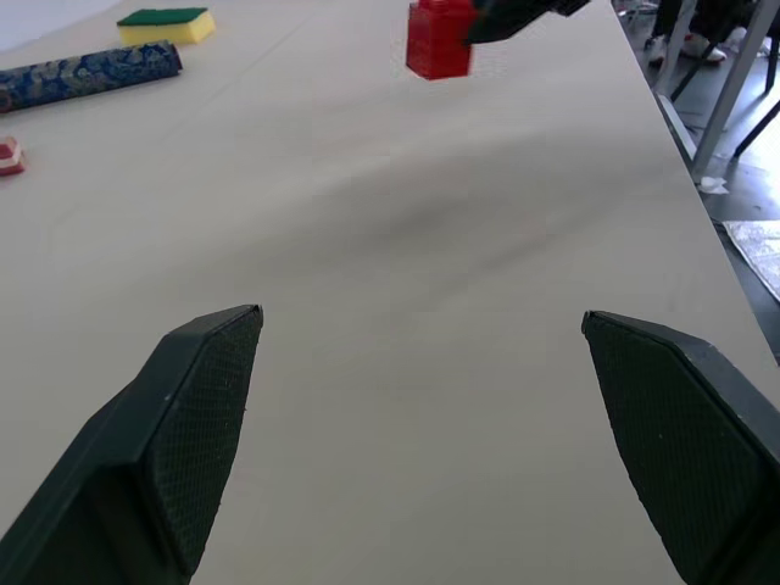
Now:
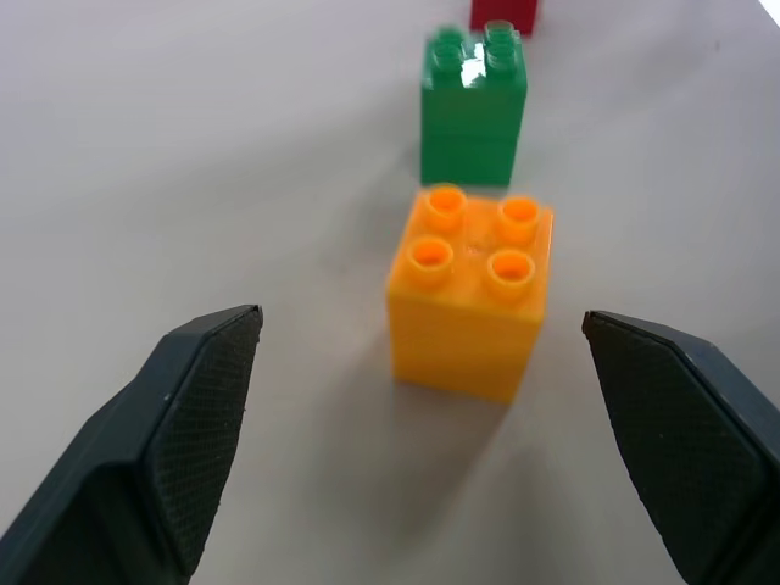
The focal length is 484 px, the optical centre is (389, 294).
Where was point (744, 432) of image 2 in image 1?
on the gripper
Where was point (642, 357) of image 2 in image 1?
on the gripper
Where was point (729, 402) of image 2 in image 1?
on the gripper
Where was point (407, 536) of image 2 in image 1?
out of view
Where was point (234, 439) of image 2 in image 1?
on the gripper
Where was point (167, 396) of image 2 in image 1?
on the gripper
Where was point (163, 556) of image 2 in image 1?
on the gripper
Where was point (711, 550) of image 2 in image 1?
on the gripper
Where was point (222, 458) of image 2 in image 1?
on the gripper
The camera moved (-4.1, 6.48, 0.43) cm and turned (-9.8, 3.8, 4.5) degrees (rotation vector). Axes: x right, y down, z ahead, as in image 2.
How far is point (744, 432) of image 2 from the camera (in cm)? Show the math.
Match in image 1: it moves with the camera, so can't triangulate
Estimated depth ≈ 5.9 cm
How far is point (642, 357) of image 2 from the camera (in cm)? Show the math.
Match in image 1: it moves with the camera, so can't triangulate
Estimated depth ≈ 8.0 cm
